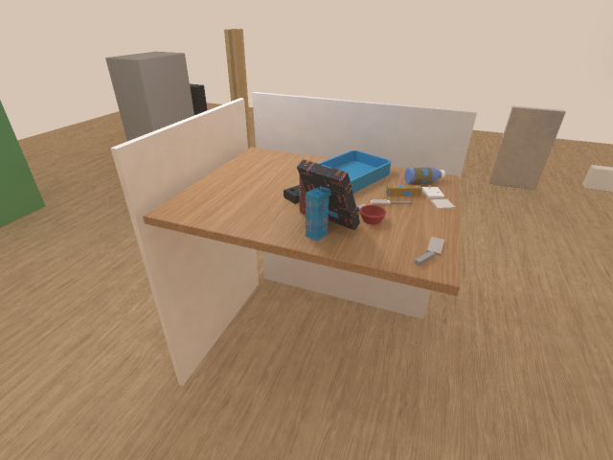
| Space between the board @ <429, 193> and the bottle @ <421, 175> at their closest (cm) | 3.4 |
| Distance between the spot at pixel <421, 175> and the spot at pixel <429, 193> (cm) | 9.1 |
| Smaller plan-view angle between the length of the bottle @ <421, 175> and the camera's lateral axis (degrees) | 8 |
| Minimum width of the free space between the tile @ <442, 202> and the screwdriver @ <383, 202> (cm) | 7.2 |
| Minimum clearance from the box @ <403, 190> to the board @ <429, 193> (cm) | 2.0 |
